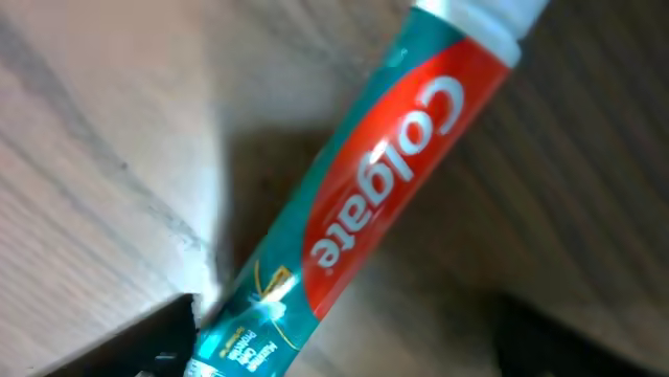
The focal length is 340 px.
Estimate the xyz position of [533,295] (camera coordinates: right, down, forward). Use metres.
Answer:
(0.055, 0.030, 0.095)

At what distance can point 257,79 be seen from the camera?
0.273 ft

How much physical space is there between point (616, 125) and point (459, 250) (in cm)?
4.7

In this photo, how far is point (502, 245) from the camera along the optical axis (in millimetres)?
90

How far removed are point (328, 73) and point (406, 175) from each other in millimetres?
32

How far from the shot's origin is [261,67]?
0.082m

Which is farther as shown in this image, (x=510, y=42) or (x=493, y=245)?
(x=493, y=245)

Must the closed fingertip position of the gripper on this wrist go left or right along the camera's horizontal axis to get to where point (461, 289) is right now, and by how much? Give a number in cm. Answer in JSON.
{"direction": "right", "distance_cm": 3.6}

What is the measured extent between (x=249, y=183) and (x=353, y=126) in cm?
3.9

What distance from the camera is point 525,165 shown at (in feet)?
0.271

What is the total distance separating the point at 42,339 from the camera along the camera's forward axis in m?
0.124

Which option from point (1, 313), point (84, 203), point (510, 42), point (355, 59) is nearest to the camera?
point (510, 42)

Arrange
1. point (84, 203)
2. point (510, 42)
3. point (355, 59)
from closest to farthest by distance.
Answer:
point (510, 42)
point (355, 59)
point (84, 203)

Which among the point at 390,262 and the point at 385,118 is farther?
the point at 390,262

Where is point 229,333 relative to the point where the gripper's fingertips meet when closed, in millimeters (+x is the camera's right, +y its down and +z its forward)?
(-27, 3, -10)

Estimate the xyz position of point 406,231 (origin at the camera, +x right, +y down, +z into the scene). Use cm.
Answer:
(1.8, 1.2, 9.2)

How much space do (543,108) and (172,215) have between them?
10.1cm

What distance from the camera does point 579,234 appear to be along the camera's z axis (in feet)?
0.287

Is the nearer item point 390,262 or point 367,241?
point 367,241

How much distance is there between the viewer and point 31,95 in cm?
9.2

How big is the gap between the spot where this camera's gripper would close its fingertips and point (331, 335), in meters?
0.017

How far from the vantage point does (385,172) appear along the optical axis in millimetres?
67

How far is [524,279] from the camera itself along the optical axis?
9.3 centimetres

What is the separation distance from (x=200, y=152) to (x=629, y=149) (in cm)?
10.6

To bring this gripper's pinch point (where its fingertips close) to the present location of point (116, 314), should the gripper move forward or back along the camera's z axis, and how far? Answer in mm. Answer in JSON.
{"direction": "forward", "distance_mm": 20}

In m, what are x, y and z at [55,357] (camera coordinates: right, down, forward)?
(-0.107, 0.063, 0.127)

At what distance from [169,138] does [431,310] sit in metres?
0.089
